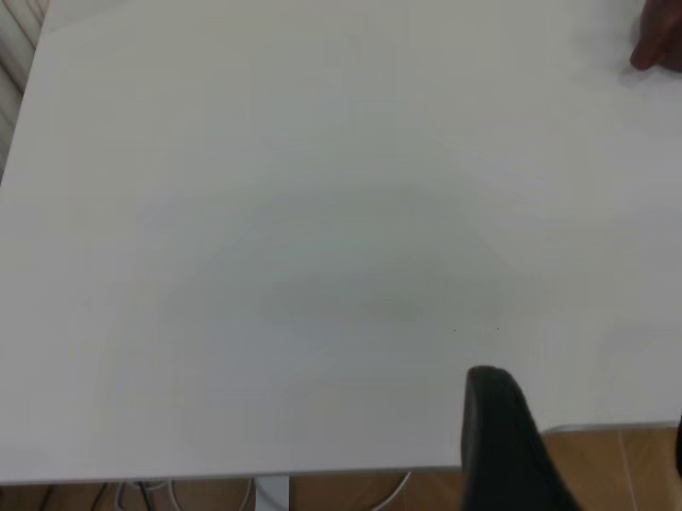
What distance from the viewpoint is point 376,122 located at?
1.949 feet

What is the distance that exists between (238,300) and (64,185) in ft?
0.67

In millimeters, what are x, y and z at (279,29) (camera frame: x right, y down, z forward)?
(-68, -234, 653)

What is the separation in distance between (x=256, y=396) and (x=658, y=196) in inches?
14.20

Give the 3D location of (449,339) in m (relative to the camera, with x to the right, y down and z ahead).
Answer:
(0.077, 0.058, 0.500)

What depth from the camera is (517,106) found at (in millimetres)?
589

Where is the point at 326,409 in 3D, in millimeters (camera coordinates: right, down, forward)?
(-16, 109, 485)

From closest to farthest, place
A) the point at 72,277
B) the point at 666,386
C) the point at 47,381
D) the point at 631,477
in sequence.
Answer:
the point at 666,386 → the point at 47,381 → the point at 72,277 → the point at 631,477

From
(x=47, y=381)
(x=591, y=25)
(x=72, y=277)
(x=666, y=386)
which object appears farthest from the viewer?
(x=591, y=25)

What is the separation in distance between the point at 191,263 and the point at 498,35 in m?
0.36

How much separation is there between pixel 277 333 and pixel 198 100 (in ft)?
0.83

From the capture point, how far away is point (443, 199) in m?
0.55

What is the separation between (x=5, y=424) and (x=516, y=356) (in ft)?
1.28

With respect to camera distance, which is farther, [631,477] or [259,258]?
[631,477]

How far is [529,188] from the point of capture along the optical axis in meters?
0.55

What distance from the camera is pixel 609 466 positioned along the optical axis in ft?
4.15

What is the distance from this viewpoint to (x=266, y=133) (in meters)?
0.60

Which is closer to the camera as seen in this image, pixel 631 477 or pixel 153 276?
pixel 153 276

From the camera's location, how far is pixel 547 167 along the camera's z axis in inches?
21.98

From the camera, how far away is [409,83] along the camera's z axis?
61.1 cm

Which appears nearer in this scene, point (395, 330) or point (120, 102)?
point (395, 330)

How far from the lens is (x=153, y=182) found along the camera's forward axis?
1.922 feet

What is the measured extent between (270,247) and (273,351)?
0.302ft
